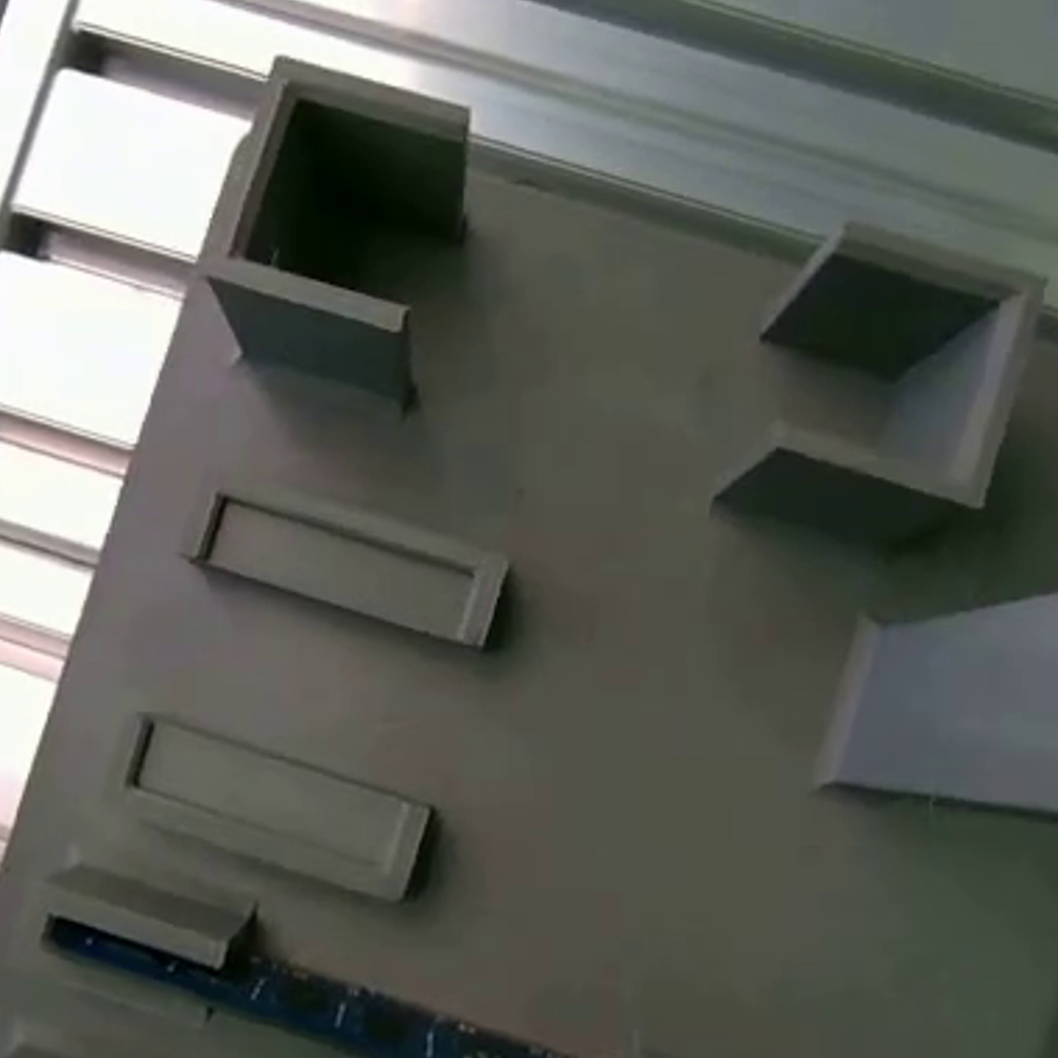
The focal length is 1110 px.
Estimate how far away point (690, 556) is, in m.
0.21
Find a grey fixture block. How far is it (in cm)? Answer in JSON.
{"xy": [905, 333], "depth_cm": 18.8}
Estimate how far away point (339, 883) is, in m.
0.21
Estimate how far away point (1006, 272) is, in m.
0.17
